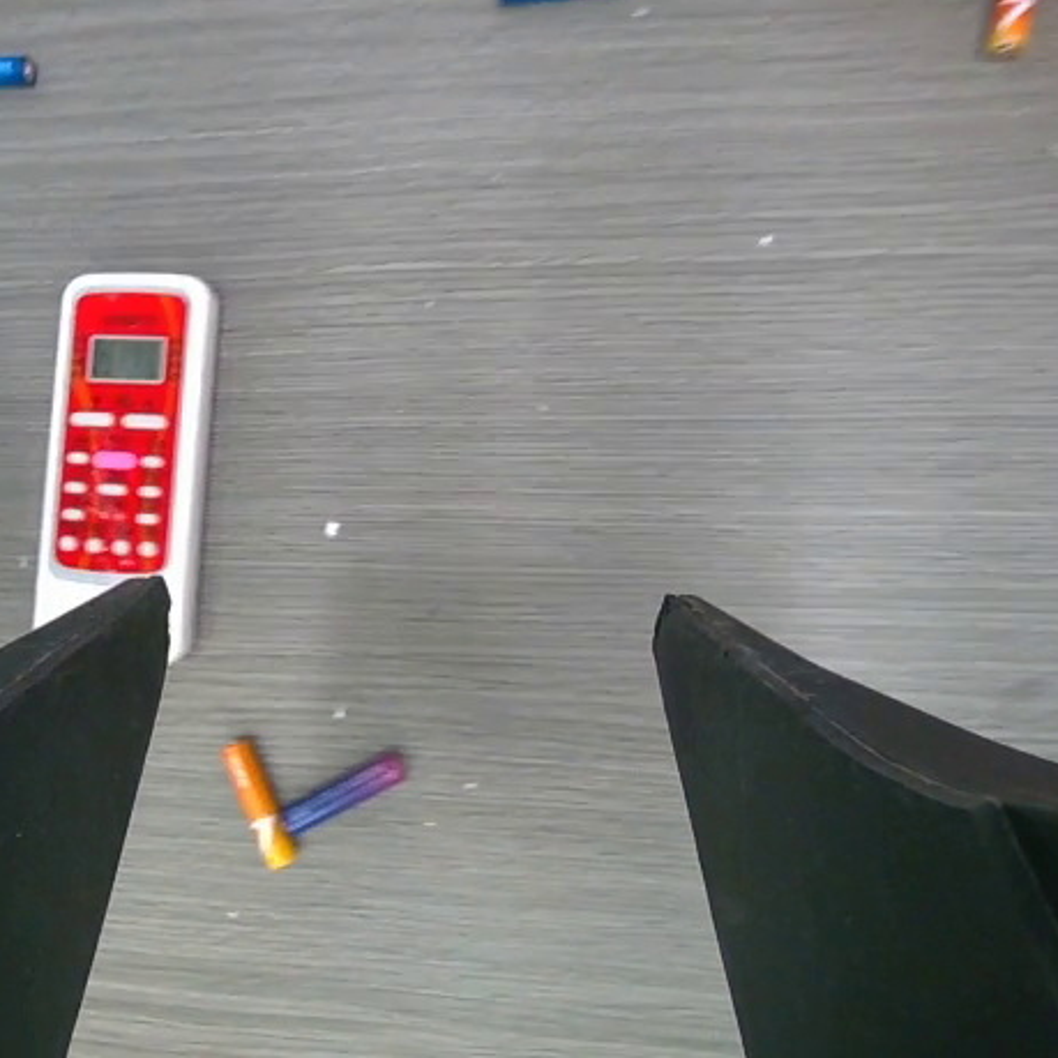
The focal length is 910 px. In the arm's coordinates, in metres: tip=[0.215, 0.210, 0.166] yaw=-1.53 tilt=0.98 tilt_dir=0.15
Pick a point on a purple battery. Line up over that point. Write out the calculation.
Purple battery: pixel (383, 771)
Where the gripper would land: (496, 604)
Gap right in the image ≈ -0.035 m
Gap up in the image ≈ -0.054 m
Image right, in the arm's axes = (cos(yaw), sin(yaw)) = (cos(-1.53), sin(-1.53)) = (0.041, -0.999)
Image up, in the arm's axes = (-sin(yaw), cos(yaw)) = (0.999, 0.041)
Move = gap right × image right + gap up × image up = -0.035 × (0.041, -0.999) + (-0.054) × (0.999, 0.041) = (-0.055, 0.033) m
New position = tip + move = (0.215, 0.210) + (-0.055, 0.033) = (0.160, 0.243) m
Distance to move = √((-0.055)² + 0.033²) = 0.064 m
Lined up to begin with (within 0.02 m)? 0.064 ≥ 0.02, so no
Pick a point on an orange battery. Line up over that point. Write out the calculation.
Orange battery: pixel (240, 757)
Where the gripper would land: (496, 604)
Gap right in the image ≈ -0.084 m
Gap up in the image ≈ -0.051 m
Image right, in the arm's axes = (cos(yaw), sin(yaw)) = (cos(-1.53), sin(-1.53)) = (0.041, -0.999)
Image up, in the arm's axes = (-sin(yaw), cos(yaw)) = (0.999, 0.041)
Move = gap right × image right + gap up × image up = -0.084 × (0.041, -0.999) + (-0.051) × (0.999, 0.041) = (-0.054, 0.082) m
New position = tip + move = (0.215, 0.210) + (-0.054, 0.082) = (0.161, 0.292) m
Distance to move = √((-0.054)² + 0.082²) = 0.098 m
Lined up to begin with (within 0.02 m)? 0.098 ≥ 0.02, so no
